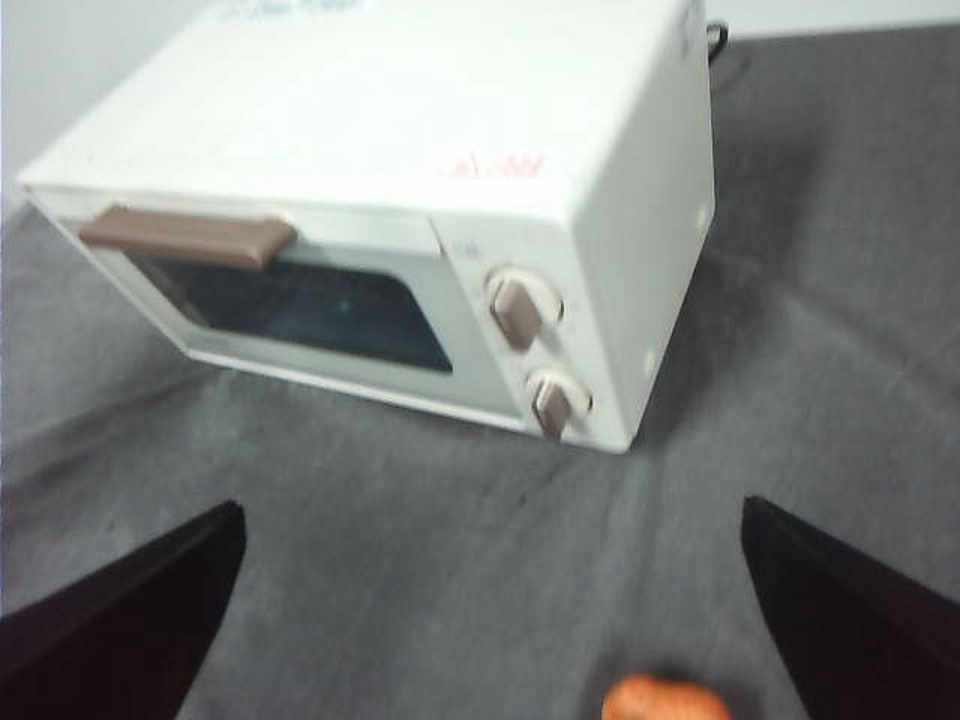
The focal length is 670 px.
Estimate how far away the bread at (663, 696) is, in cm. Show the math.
Real span: about 5.0 cm
Endpoints: (605, 696), (720, 696)
Apparent span = 720 - 605 = 115 px
Distance from the camera = focal length * real span / apparent span = 670 * 5.0 / 115 = 29.1 cm
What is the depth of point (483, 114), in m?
0.302
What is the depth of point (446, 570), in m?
0.390
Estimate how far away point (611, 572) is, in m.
0.363
